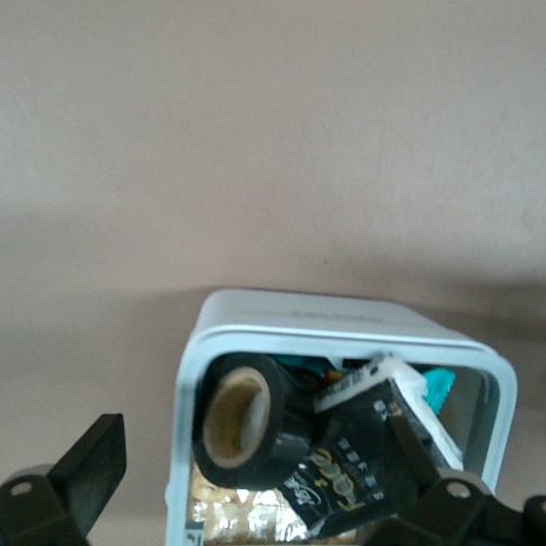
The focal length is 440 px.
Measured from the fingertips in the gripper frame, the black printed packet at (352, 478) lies 3.9 cm right, 2.2 cm down and 1.5 cm forward.
